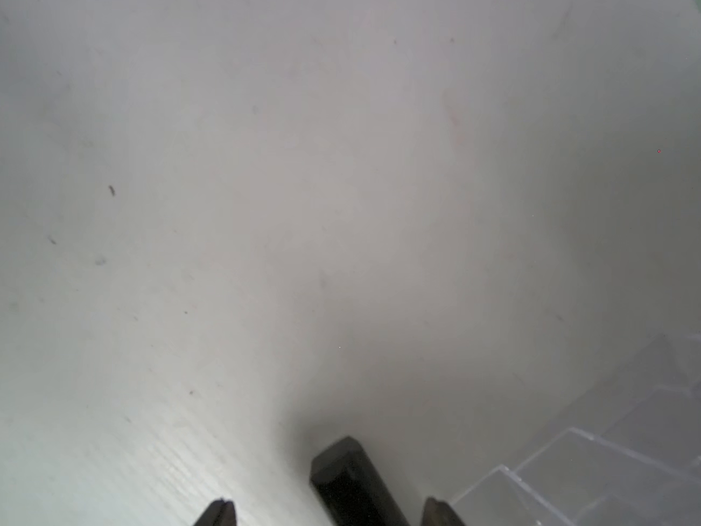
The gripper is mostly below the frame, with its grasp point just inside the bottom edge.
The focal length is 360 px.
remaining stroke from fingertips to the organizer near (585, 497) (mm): 24
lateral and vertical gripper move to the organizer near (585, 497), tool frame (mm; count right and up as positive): 90, -21
